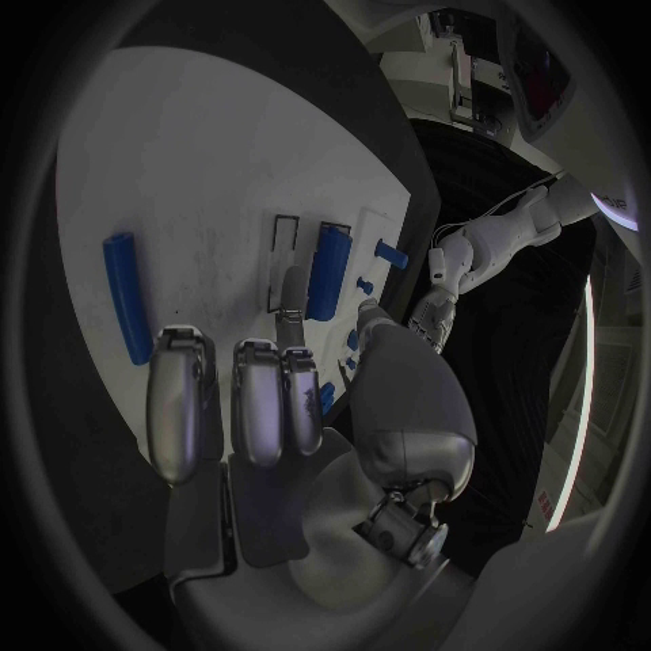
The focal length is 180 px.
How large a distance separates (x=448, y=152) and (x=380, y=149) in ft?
4.492

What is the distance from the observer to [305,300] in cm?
15.1

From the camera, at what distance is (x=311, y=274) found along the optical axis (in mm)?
142

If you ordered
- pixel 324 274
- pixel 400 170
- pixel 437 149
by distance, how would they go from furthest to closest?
1. pixel 437 149
2. pixel 400 170
3. pixel 324 274

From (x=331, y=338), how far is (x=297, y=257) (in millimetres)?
139

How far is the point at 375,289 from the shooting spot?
30.2 cm

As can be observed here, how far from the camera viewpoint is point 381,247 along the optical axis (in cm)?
22.7

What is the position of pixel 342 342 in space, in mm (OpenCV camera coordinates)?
(34, 22, 284)

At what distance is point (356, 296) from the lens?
9.78 inches

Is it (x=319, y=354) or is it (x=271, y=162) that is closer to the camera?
(x=271, y=162)

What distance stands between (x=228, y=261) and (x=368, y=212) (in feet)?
0.511

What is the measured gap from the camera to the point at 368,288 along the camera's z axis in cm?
22.2

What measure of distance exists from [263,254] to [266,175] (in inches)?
1.67

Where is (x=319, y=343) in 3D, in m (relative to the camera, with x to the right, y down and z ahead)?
(-0.001, 0.020, 0.232)

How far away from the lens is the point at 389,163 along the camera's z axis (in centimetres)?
19.1

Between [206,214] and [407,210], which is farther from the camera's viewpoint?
[407,210]

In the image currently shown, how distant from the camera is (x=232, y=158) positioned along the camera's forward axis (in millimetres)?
77

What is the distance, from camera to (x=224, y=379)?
0.135 meters

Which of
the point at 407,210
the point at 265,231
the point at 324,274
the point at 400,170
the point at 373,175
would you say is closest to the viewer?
the point at 265,231

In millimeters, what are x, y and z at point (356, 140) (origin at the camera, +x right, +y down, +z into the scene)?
(33, -137, 135)

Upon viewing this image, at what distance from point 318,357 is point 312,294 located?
0.111 meters

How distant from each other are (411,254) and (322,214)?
0.379 metres

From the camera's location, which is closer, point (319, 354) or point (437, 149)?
point (319, 354)
